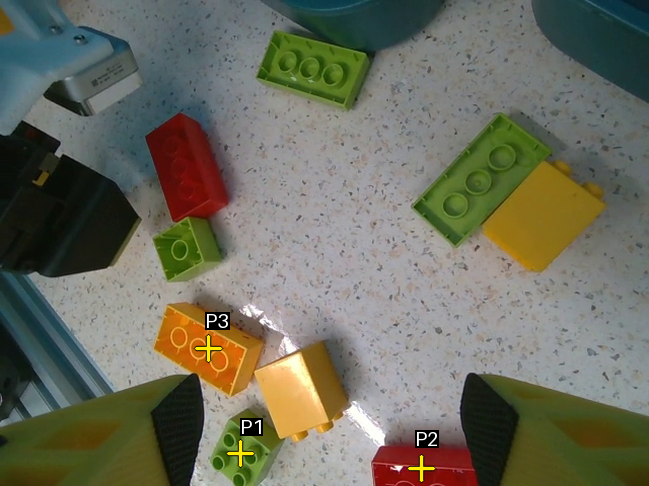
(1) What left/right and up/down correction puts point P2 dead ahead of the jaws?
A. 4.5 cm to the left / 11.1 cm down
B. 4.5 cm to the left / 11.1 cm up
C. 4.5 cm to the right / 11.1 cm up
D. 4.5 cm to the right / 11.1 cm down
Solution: D
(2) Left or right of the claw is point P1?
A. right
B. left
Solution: B
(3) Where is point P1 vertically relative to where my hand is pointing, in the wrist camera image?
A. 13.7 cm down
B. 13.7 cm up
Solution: A
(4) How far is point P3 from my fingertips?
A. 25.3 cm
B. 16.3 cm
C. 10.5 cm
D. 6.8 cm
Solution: B
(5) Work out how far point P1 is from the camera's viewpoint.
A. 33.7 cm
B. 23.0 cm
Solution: B
